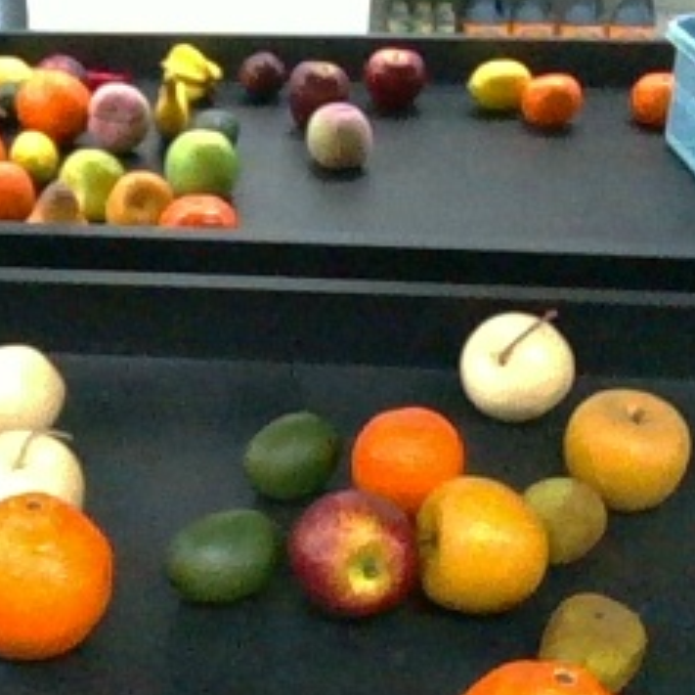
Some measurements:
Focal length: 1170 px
- Please check if the apple at pixel (356,538)'s width goes beyond 0.1 metres. Return a boolean.
- false
- Give me the depth of the apple at pixel (356,538). Use m. Tell me briefly.
- I'd say 0.720 metres.
